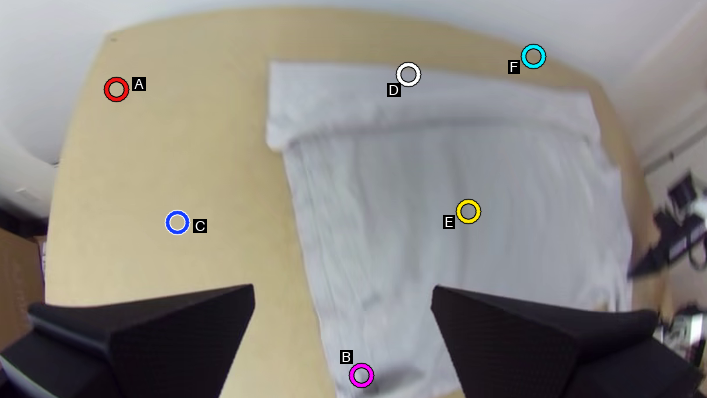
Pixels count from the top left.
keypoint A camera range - 29.3 cm
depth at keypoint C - 25.9 cm
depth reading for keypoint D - 40.4 cm
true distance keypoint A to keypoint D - 40.9 cm
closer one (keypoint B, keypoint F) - keypoint B
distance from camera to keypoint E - 33.9 cm
